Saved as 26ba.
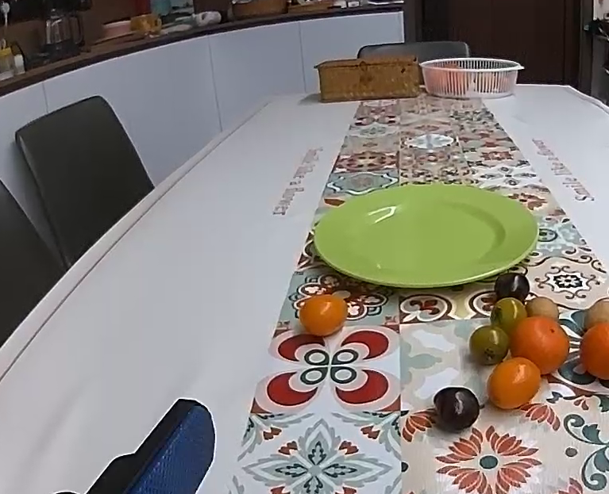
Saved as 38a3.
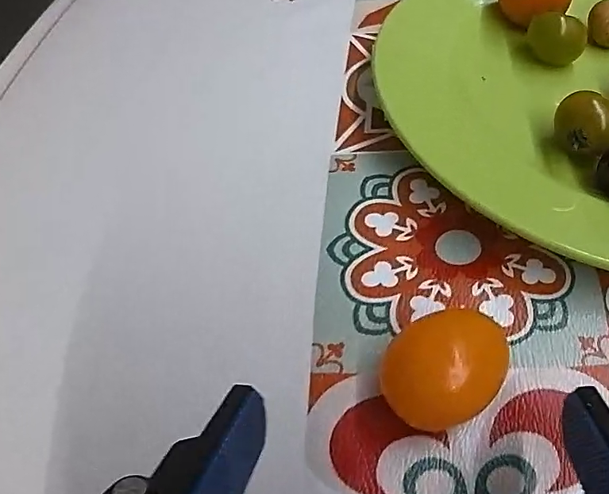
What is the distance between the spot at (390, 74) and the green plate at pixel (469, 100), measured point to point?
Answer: 0.036m
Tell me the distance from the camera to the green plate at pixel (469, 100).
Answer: 0.194m
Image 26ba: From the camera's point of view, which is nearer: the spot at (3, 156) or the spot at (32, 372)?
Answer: the spot at (32, 372)
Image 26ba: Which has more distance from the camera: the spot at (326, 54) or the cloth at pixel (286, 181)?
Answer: the spot at (326, 54)
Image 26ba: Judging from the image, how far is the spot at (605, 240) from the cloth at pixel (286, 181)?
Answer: 0.447m
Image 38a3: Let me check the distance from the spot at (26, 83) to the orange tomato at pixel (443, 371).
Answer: 0.350m
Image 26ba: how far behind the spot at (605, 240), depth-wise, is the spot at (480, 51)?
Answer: 1.934m
